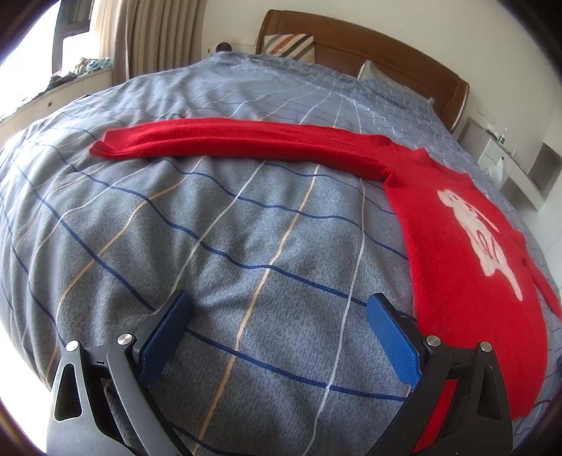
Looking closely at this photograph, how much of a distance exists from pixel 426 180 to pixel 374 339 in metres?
0.270

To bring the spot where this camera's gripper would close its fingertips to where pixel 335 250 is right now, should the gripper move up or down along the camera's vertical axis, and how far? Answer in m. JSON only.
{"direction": "up", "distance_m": 0.024}

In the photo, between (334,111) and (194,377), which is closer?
(194,377)

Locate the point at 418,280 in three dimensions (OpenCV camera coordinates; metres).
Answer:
(0.091, 0.031, 0.118)

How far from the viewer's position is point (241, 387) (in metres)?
0.074

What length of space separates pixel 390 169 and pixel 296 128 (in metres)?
0.128

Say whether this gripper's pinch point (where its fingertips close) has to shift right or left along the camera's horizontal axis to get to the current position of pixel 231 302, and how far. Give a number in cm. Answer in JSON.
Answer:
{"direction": "left", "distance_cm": 2.1}

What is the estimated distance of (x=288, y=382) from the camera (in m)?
0.079

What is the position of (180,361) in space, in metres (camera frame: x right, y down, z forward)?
(-0.042, 0.055, 0.074)

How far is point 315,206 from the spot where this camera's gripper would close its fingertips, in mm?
66

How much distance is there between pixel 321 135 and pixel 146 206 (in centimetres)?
21.6

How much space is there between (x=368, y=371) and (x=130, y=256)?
13.5cm

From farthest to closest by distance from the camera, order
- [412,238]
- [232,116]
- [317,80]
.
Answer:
[317,80] → [232,116] → [412,238]

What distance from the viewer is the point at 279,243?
0.428ft

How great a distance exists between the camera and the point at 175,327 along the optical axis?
0.079 metres

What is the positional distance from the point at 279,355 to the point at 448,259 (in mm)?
154

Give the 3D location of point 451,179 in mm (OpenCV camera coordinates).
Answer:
(339, -106, 316)

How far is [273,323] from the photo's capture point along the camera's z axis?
0.094 meters

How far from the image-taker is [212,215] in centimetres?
13.4

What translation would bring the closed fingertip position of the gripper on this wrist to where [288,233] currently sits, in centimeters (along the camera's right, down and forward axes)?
(0.7, -3.5, 0.6)

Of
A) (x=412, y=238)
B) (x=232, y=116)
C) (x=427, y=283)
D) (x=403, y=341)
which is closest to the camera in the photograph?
(x=403, y=341)

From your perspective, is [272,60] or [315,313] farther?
[272,60]

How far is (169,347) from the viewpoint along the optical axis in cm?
7.3

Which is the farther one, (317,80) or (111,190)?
(317,80)

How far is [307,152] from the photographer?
19.5 centimetres

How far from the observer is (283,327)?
0.094 metres

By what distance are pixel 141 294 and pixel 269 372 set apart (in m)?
0.069
